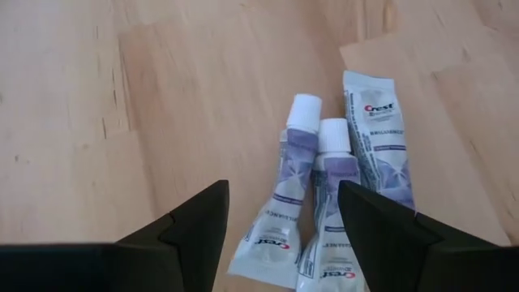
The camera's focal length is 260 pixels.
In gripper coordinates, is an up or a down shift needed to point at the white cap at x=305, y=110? up
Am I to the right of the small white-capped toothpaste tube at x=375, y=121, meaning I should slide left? nope
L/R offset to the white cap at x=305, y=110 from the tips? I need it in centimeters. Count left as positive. -1.2
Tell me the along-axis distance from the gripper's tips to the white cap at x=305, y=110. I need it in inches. 1.5
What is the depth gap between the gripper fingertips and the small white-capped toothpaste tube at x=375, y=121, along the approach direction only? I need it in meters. 0.038
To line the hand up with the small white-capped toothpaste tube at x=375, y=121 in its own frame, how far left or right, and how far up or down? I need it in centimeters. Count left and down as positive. -5.0, -2.2
